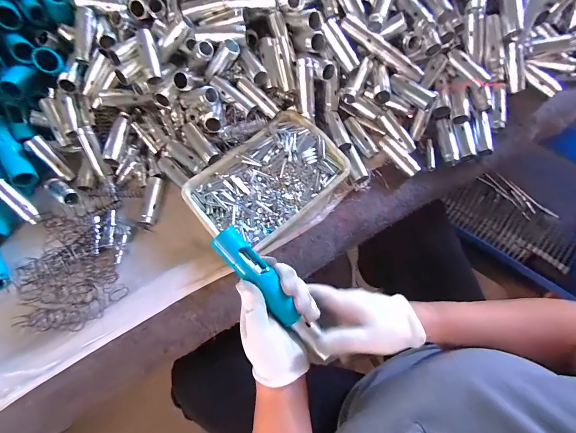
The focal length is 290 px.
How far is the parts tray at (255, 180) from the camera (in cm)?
40.5
